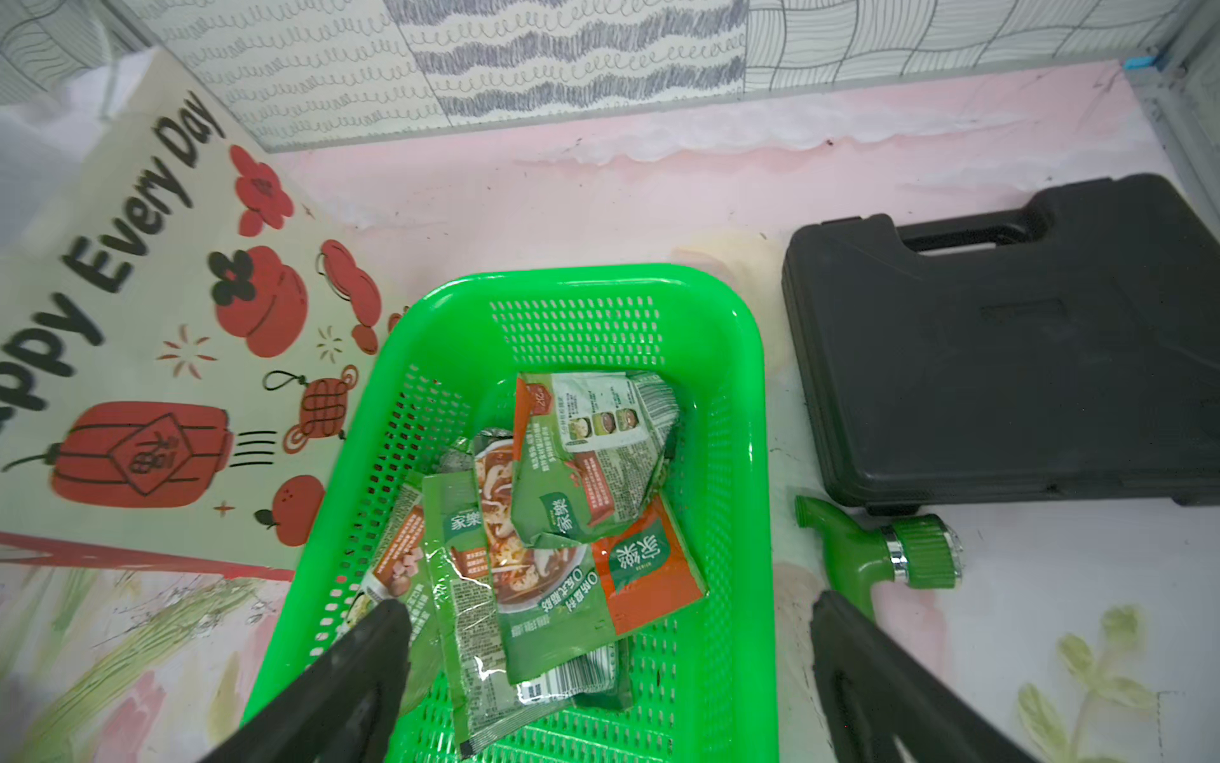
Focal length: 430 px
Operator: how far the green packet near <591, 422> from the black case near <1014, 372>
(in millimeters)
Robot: Around 256 mm
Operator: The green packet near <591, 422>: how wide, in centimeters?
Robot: Around 10.4 cm
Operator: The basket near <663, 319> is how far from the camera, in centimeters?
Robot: Around 31.5 cm
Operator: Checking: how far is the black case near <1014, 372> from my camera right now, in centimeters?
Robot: Around 24.4 cm
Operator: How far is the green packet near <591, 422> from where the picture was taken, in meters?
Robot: Around 0.311 m
